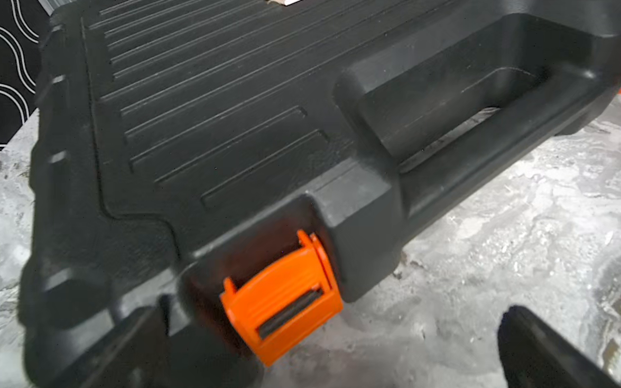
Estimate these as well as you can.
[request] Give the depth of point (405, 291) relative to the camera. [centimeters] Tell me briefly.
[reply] Around 17.5 centimeters.
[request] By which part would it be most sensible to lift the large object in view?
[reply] By its built-in handle.
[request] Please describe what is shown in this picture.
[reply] A black, ridged plastic case with a carrying handle and an orange latch lies on a grey and white marbled surface, with dark gripper tips visible at the lower edge.
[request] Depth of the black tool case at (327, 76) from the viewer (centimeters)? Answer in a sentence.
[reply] It's 14.4 centimeters away.
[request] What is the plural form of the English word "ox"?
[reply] Oxen.
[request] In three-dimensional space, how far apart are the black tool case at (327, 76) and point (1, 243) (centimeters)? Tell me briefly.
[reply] Roughly 23.2 centimeters in a straight line.
